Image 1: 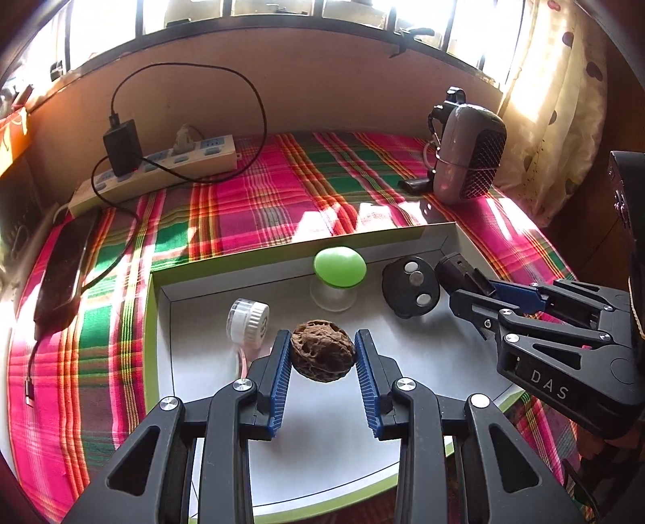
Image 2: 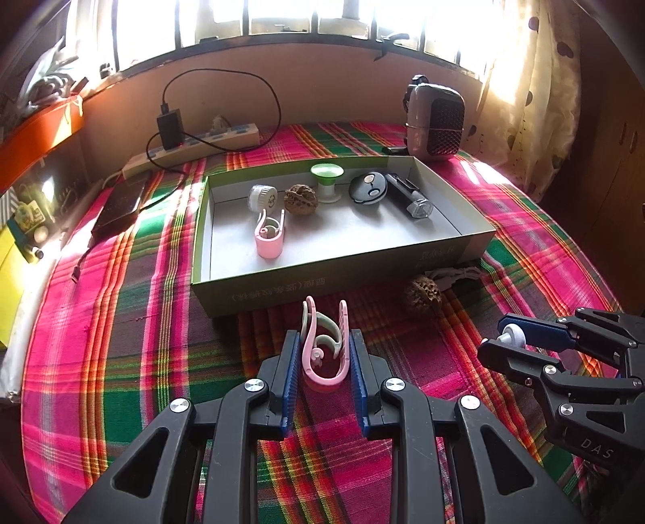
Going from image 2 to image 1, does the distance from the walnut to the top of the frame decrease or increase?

Increase

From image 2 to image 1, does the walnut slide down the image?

Yes

